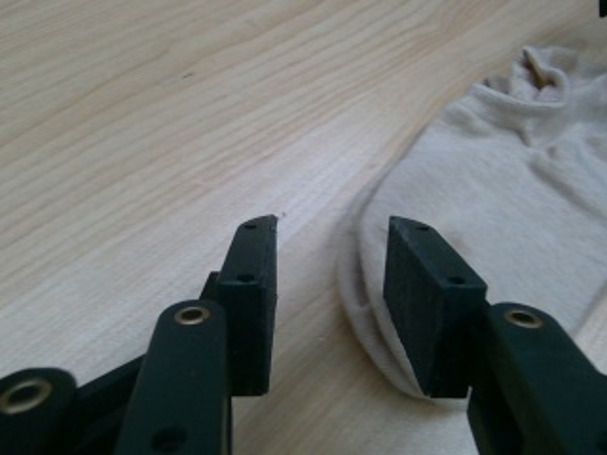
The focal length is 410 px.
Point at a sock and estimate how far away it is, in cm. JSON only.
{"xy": [522, 175], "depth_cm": 17.4}
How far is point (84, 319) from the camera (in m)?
0.133
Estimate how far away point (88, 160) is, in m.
0.165
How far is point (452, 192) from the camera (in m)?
0.166
